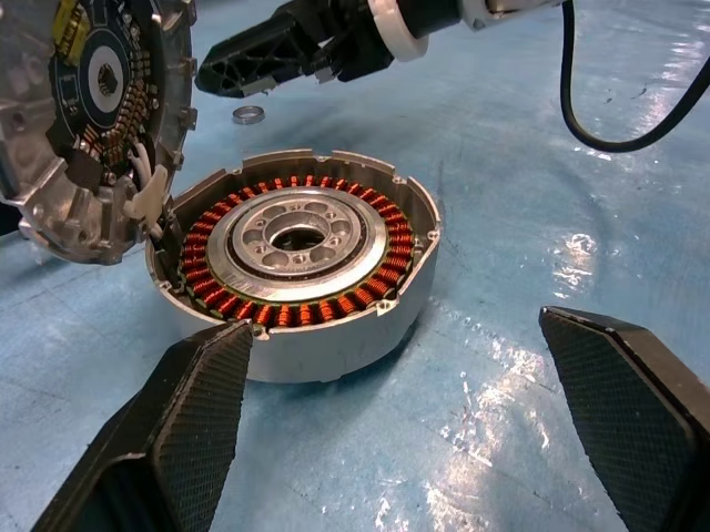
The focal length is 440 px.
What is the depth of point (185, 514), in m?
0.067
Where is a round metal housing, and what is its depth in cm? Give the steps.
Location: (294, 254)
Edges: (148, 266), (434, 266)
Apparent span = 434 - 148 = 286 px
Physical span: about 9.1 cm
Depth = focal length * physical span / apparent span = 440 * 9.1 / 286 = 14.0 cm
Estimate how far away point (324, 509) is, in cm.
11.8
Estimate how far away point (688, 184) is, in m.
0.242
